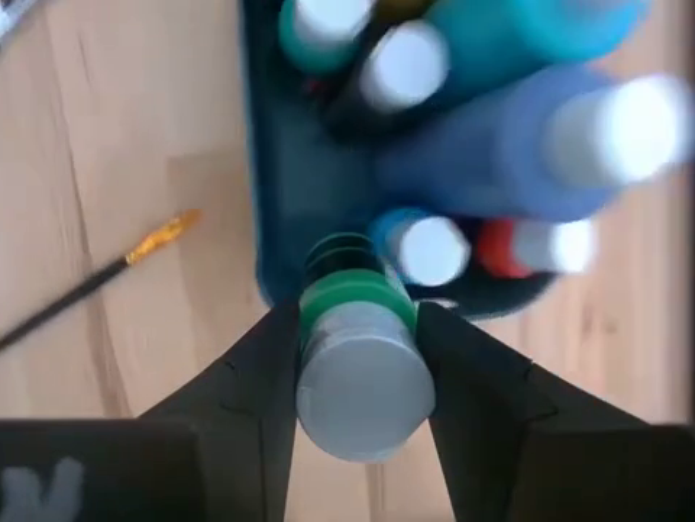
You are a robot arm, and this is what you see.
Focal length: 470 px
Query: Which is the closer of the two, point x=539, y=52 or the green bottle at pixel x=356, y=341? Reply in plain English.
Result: In the comparison between point x=539, y=52 and the green bottle at pixel x=356, y=341, the closer to the camera is the green bottle at pixel x=356, y=341.
